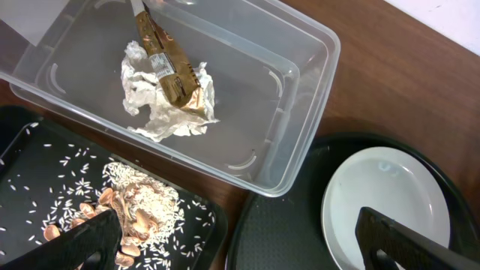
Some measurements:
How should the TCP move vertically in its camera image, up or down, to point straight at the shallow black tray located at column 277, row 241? Down
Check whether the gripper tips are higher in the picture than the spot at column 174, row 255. Yes
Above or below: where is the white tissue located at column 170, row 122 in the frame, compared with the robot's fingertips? Above
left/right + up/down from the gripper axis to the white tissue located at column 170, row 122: Left: 0.075 metres; down: 0.031 metres
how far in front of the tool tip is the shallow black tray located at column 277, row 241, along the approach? About 0.147 metres
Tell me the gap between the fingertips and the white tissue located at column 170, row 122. About 0.189 metres
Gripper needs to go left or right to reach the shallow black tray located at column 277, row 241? Right
